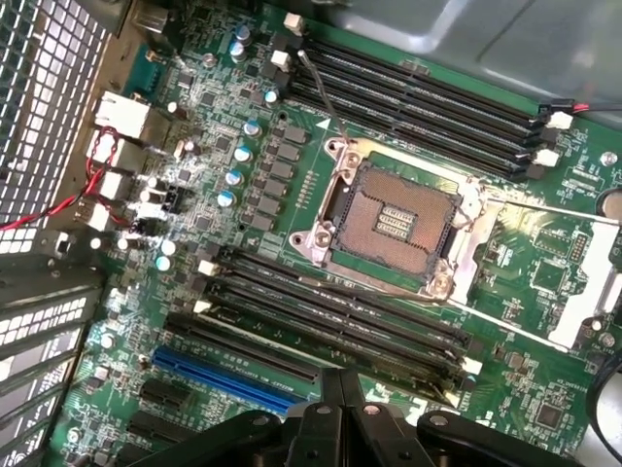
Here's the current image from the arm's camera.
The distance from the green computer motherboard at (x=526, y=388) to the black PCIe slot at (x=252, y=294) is 164mm.
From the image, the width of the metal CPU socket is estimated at 59mm.
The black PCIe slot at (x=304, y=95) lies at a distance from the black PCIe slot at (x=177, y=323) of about 143mm.
